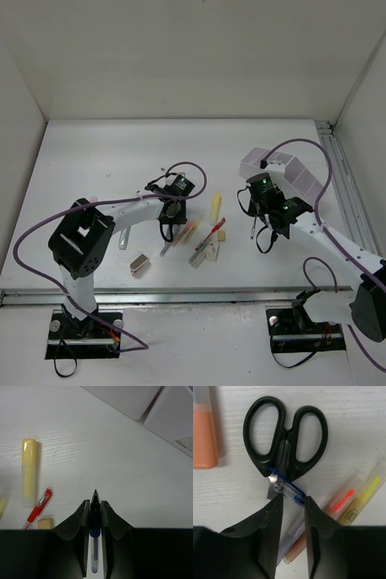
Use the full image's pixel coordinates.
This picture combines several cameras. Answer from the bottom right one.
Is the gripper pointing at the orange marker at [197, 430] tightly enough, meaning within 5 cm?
nope
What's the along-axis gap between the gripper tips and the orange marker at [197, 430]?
~15 mm
